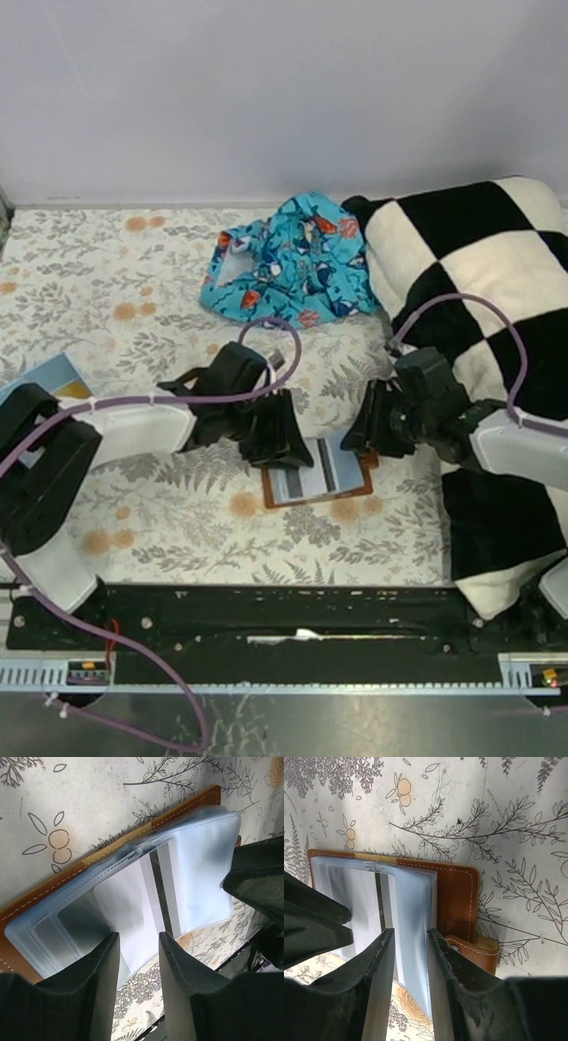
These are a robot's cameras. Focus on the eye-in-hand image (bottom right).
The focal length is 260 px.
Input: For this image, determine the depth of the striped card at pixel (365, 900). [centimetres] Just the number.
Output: 19.6
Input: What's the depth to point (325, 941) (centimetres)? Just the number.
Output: 17.4
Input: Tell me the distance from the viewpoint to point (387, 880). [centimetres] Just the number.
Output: 17.4
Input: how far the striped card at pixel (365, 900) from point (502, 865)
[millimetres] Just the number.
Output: 105
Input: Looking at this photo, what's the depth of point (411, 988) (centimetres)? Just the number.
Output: 18.5
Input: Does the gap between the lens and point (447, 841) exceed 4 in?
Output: Yes.
